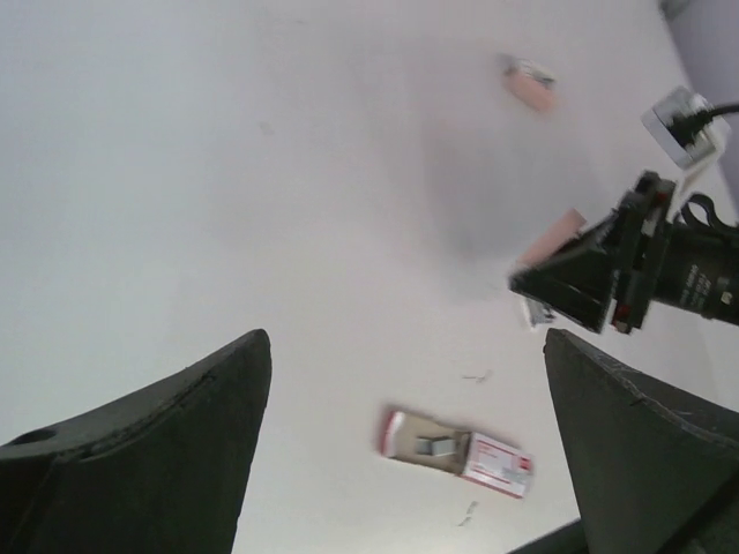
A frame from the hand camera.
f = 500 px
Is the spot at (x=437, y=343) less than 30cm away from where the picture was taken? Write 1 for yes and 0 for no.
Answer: 0
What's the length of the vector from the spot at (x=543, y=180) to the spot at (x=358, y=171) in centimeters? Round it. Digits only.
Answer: 23
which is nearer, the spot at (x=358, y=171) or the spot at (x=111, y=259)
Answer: spot at (x=111, y=259)
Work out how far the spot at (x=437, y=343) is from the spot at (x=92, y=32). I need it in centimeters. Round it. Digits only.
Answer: 38
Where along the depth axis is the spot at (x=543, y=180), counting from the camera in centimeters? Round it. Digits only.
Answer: 57
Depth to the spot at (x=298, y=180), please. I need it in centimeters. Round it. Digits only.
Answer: 45
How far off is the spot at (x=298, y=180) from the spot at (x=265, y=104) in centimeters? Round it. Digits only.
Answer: 8
